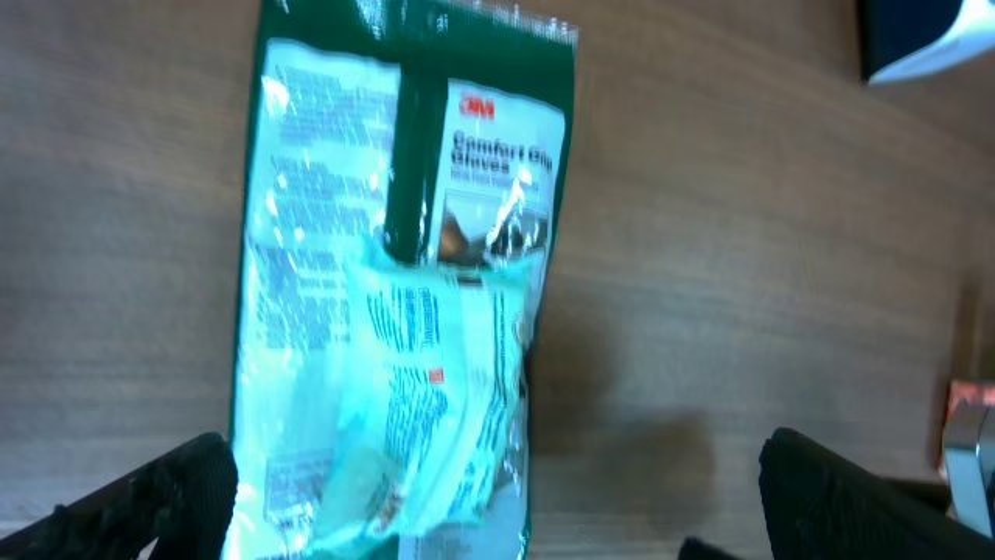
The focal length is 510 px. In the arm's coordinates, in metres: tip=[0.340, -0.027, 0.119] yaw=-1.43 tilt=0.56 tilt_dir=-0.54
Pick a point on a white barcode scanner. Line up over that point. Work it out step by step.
White barcode scanner: at (921, 36)
Spot straight below the gripper: (404, 368)
Error right in the image ≈ 0.299 m
Error up in the image ≈ 0.172 m
Image right, in the arm's axes = (cos(yaw), sin(yaw)) = (cos(-1.43), sin(-1.43)) = (0.140, -0.990)
Image up, in the arm's axes = (-sin(yaw), cos(yaw)) = (0.990, 0.140)
Move = error right × image right + error up × image up = 0.299 × (0.140, -0.990) + 0.172 × (0.990, 0.140) = (0.212, -0.272) m
Goal = tip + move = (0.340, -0.027) + (0.212, -0.272) = (0.552, -0.299) m
Length of the move = √(0.212² + (-0.272)²) = 0.345 m
Lined up already (within 0.02 m)? 0.345 ≥ 0.02, so no
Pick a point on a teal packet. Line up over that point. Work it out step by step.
Teal packet: at (412, 101)
Spot straight below the gripper: (404, 368)
Error right in the image ≈ 0.009 m
Error up in the image ≈ 0.103 m
Image right, in the arm's axes = (cos(yaw), sin(yaw)) = (cos(-1.43), sin(-1.43)) = (0.140, -0.990)
Image up, in the arm's axes = (-sin(yaw), cos(yaw)) = (0.990, 0.140)
Move = error right × image right + error up × image up = 0.009 × (0.140, -0.990) + 0.103 × (0.990, 0.140) = (0.103, 0.006) m
Goal = tip + move = (0.340, -0.027) + (0.103, 0.006) = (0.443, -0.021) m
Length of the move = √(0.103² + 0.006²) = 0.103 m
Lined up already (within 0.02 m)? 0.103 ≥ 0.02, so no
